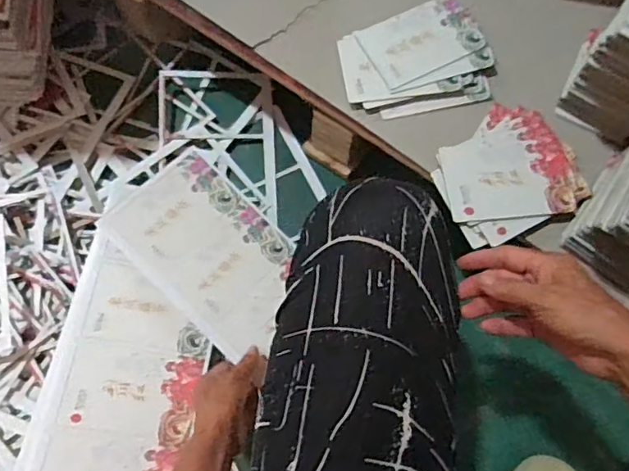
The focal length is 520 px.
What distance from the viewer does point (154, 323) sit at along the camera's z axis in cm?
61.2

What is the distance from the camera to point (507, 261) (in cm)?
42.6

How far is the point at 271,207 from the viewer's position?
0.71 metres

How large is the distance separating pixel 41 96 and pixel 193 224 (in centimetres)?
31.9

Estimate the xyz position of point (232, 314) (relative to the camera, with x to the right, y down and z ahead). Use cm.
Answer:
(-10.0, 9.5, 63.1)

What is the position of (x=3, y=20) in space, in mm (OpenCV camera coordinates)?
(-364, -252, 596)

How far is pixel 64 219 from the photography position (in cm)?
65.8

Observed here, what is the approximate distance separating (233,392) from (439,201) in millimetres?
294

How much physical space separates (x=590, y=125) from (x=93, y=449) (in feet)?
2.20

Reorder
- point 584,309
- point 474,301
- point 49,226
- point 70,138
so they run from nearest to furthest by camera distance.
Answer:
point 584,309 → point 474,301 → point 49,226 → point 70,138

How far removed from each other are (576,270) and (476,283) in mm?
79

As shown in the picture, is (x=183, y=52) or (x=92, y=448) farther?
(x=183, y=52)

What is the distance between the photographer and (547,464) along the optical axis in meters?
0.59

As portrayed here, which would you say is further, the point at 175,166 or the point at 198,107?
the point at 198,107

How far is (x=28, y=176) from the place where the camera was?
697 millimetres

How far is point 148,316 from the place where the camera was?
61.3cm

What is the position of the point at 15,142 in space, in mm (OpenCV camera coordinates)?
(-420, -132, 719)

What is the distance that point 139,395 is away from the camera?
586mm

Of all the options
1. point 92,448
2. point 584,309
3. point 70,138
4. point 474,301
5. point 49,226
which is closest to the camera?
point 584,309

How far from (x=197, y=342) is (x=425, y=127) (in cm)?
37.0

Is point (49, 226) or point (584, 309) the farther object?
point (49, 226)

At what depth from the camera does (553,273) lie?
1.277 feet

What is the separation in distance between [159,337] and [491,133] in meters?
0.45
